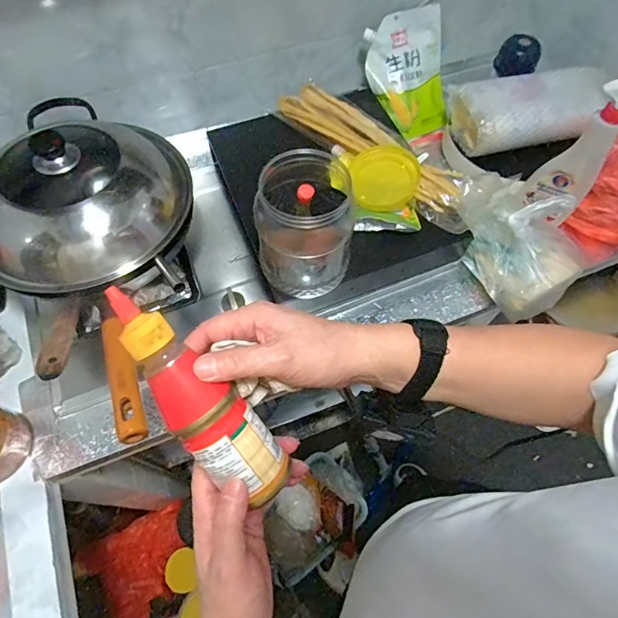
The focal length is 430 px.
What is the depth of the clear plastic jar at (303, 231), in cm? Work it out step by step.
Endpoints: (303, 148), (303, 299)
Actual span ~ 21.4 cm
Span in the image = 299 - 148 = 151 px
Distance = focal length * actual span / span in the image = 430 * 21.4 / 151 = 60.9 cm
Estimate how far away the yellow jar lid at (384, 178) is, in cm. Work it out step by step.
Endpoints: (349, 172), (421, 172)
Actual span ~ 11.8 cm
Span in the image = 421 - 349 = 72 px
Distance = focal length * actual span / span in the image = 430 * 11.8 / 72 = 70.5 cm
